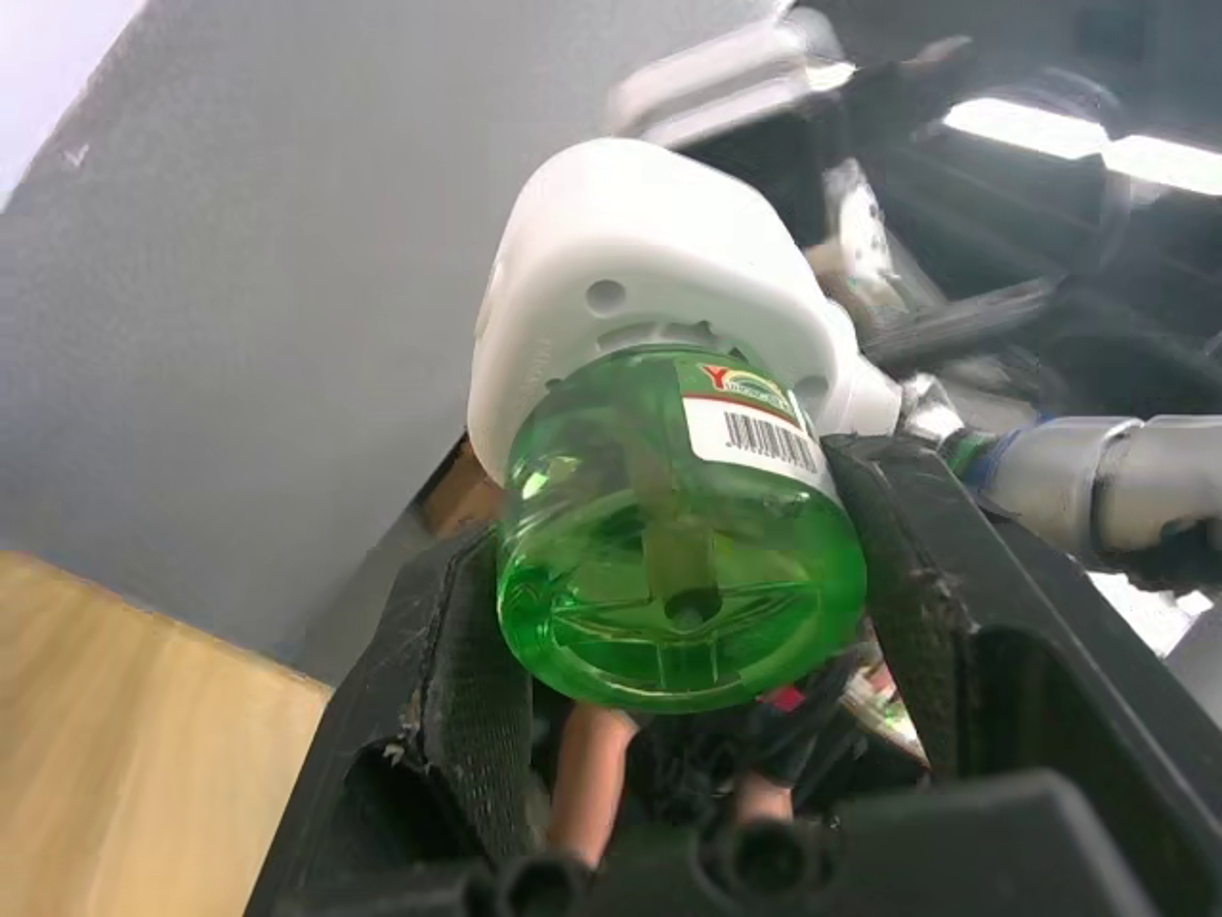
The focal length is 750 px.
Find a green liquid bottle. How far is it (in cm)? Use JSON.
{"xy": [684, 568], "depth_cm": 8.4}
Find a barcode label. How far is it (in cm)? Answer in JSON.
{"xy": [739, 434], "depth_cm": 8.2}
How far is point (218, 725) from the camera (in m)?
0.390
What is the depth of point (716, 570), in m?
0.085
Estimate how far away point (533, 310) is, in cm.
10.1
